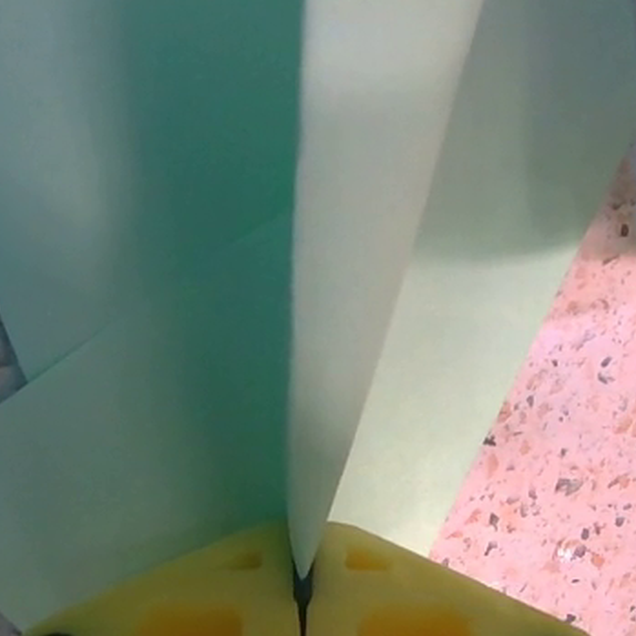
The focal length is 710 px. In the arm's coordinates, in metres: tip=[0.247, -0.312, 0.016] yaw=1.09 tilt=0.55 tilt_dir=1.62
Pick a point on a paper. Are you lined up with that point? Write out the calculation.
Paper: at (95, 19)
Where the gripper would land: (285, 539)
Gap right in the image ≈ -0.022 m
Gap up in the image ≈ 0.066 m
Image right, in the arm's axes = (cos(yaw), sin(yaw)) = (cos(1.09), sin(1.09)) = (0.462, 0.887)
Image up, in the arm's axes = (-sin(yaw), cos(yaw)) = (-0.887, 0.462)
Move = gap right × image right + gap up × image up = -0.022 × (0.462, 0.887) + 0.066 × (-0.887, 0.462) = (-0.069, 0.011) m
New position = tip + move = (0.247, -0.312) + (-0.069, 0.011) = (0.178, -0.301) m
Distance to move = √((-0.069)² + 0.011²) = 0.070 m
Lined up (within 0.02 m)? 0.070 ≥ 0.02, so no
